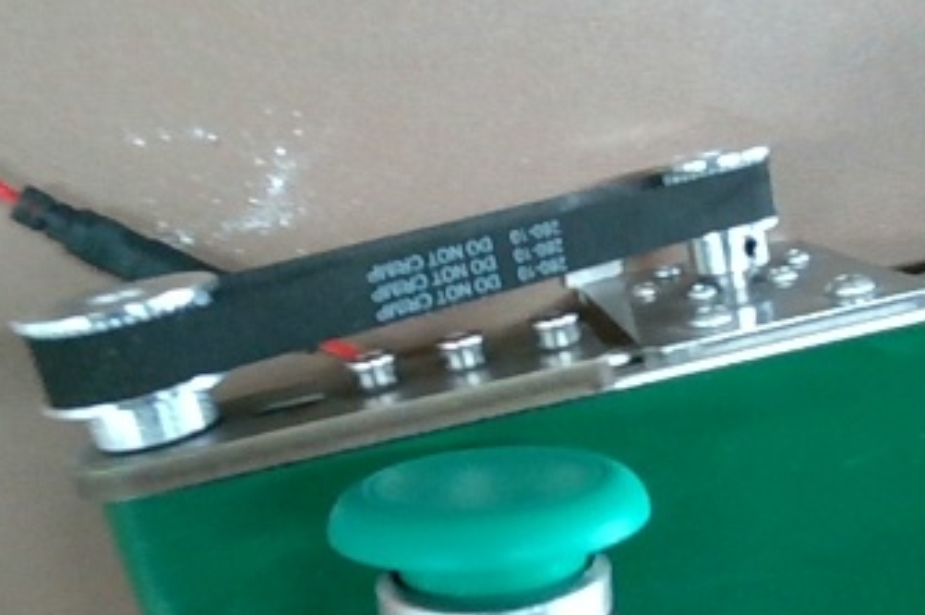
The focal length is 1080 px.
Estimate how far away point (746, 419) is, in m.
0.17
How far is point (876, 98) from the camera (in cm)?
23.0
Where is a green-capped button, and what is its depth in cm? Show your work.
Location: (488, 527)
Edges: (328, 526), (638, 526)
Size in pixels = 638 - 328 = 310 px
Real size: about 3.7 cm
Depth = focal length * real size / size in pixels = 1080 * 3.7 / 310 = 12.9 cm
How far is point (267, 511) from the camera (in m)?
0.16
